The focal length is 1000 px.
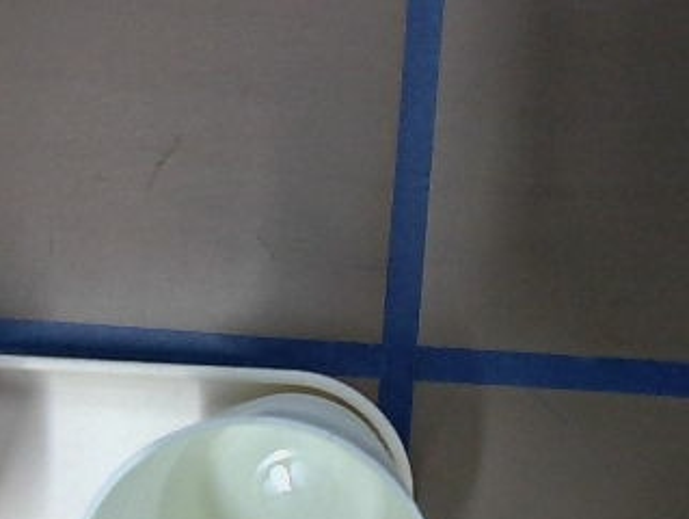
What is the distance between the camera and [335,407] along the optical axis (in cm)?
27.2

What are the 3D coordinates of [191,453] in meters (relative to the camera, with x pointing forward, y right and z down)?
(0.283, -0.044, 0.055)

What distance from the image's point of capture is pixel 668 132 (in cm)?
27.6

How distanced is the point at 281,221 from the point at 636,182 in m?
0.099

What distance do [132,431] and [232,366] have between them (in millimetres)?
34

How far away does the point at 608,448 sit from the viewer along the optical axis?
28.1 cm

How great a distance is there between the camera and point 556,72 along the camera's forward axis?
0.276 metres

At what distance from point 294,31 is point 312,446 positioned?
11.5cm

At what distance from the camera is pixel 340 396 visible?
0.900 feet

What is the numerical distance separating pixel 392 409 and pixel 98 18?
0.134 metres

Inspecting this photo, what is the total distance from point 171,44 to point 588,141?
11.7cm

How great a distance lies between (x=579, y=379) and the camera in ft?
0.919

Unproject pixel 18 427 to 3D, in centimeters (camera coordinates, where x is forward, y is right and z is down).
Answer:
(28.7, -9.3, 4.8)

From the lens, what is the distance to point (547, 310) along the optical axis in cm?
28.0

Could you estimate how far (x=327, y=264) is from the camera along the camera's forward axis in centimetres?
28.2

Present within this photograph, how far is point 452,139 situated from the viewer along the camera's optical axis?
0.914 ft

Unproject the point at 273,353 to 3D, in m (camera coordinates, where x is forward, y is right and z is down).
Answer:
(0.284, -0.020, 0.027)

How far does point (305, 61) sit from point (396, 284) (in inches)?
2.58
